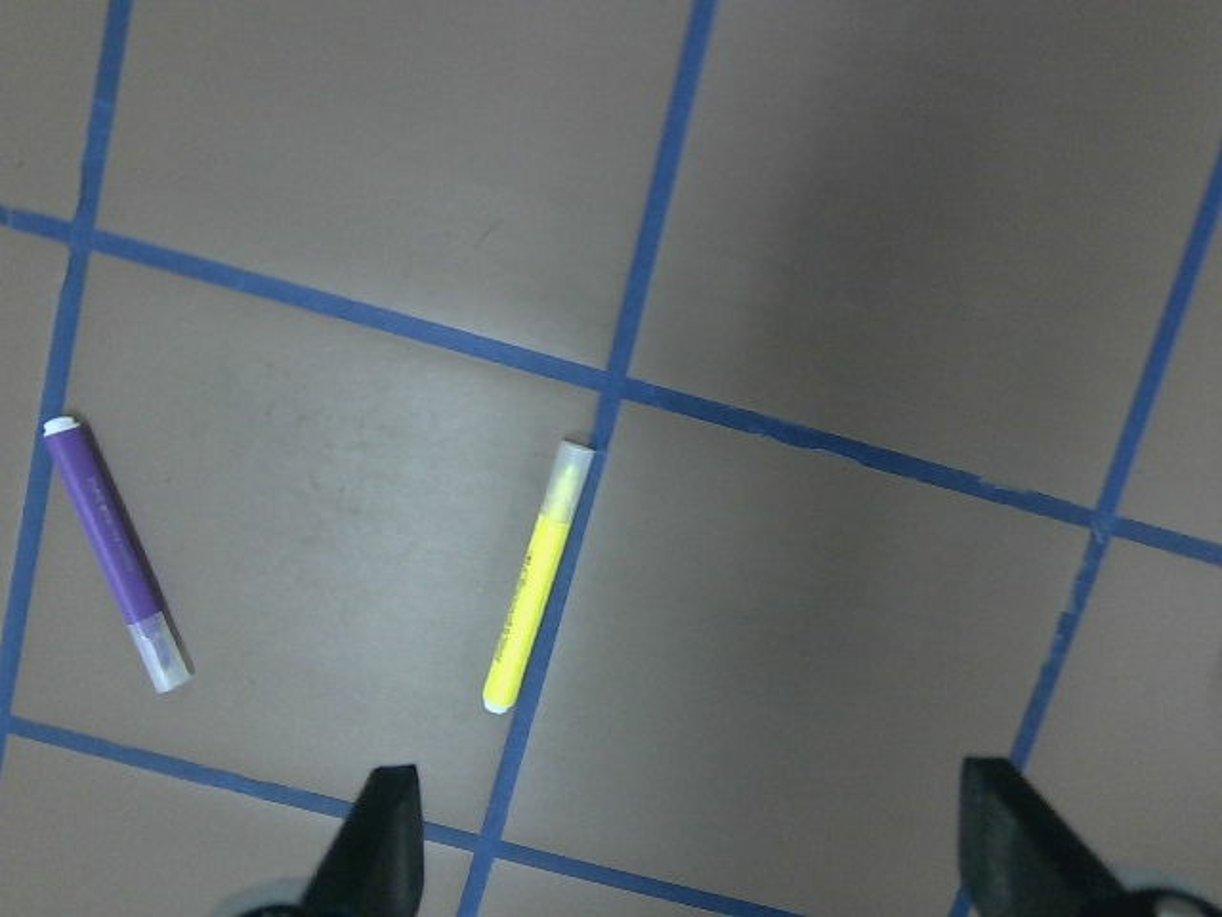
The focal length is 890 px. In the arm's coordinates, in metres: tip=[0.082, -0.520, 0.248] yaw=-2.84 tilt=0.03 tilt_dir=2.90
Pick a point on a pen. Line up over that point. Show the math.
Pen: pixel (569, 467)
Going straight down, the gripper lands at: (630, 513)
Offset right in the image: about -0.028 m
Offset up in the image: about 0.024 m
Image right, in the arm's axes = (cos(yaw), sin(yaw)) = (cos(-2.84), sin(-2.84)) = (-0.955, -0.297)
Image up, in the arm's axes = (-sin(yaw), cos(yaw)) = (0.297, -0.955)
Move = offset right * image right + offset up * image up = -0.028 * (-0.955, -0.297) + 0.024 * (0.297, -0.955) = (0.034, -0.015) m
Target = tip + move = (0.082, -0.520) + (0.034, -0.015) = (0.116, -0.535) m
Length of the move = sqrt(0.034^2 + (-0.015)^2) = 0.037 m
Already lined up (within 0.02 m)? 0.037 >= 0.02, so no
